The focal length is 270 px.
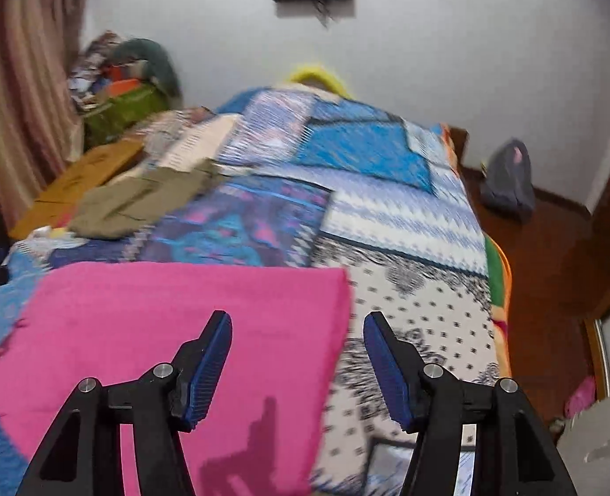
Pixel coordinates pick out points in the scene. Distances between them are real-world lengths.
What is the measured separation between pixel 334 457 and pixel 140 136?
46.37 inches

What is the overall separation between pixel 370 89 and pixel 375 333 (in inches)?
59.93

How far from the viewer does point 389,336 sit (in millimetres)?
99

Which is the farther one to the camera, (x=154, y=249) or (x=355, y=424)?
(x=154, y=249)

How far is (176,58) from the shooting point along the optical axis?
129.7 centimetres

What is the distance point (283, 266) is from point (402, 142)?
14.04 inches

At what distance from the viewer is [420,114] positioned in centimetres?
130.5

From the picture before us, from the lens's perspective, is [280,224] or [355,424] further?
[280,224]

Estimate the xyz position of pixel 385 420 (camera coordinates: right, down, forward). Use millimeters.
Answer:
(71, 148, 193)

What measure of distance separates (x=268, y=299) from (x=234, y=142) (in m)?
0.462

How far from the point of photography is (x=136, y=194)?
0.443m

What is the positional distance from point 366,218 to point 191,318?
0.241 meters

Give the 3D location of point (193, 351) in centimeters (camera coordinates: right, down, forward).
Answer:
(-3.7, 3.4, 8.1)

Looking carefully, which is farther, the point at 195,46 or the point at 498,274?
the point at 195,46

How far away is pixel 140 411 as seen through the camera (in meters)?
0.051

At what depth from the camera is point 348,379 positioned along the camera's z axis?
0.221 metres

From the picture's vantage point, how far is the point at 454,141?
77.2 centimetres

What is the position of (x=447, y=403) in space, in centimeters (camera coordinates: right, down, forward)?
(4.1, 4.3, 6.0)

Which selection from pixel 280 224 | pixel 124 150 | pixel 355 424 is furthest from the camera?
pixel 124 150

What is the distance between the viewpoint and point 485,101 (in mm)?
1108

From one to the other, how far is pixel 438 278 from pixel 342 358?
15.5 cm

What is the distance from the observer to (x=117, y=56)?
1120 mm

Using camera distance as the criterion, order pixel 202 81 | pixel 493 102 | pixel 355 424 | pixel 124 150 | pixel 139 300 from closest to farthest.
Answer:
pixel 355 424
pixel 139 300
pixel 124 150
pixel 493 102
pixel 202 81
